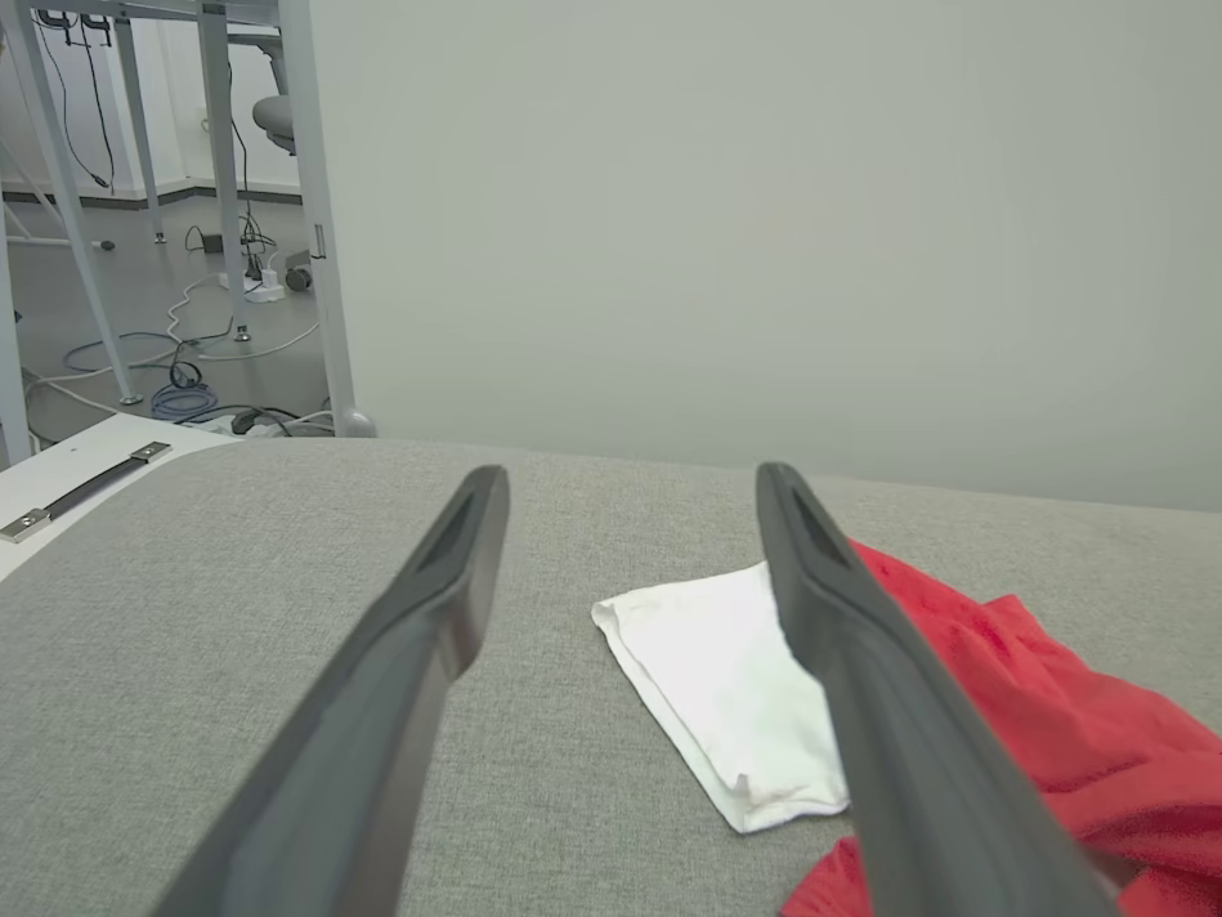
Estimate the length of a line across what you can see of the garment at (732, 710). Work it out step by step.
True size ≈ 12.2 cm
Endpoints: (674, 583), (783, 821)
Size in the image = √((783 - 674)² + (821 - 583)²) = 262 px
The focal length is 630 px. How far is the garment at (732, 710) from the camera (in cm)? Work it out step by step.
Distance = focal length × true size / size in the image = 630 × 12.2 / 262 = 29.3 cm
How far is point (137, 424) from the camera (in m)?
0.82
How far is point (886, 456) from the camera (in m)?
0.70
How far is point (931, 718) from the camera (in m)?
0.06
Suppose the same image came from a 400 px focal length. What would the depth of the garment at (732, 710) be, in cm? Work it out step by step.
Distance = focal length × true size / size in the image = 400 × 12.2 / 262 = 18.6 cm
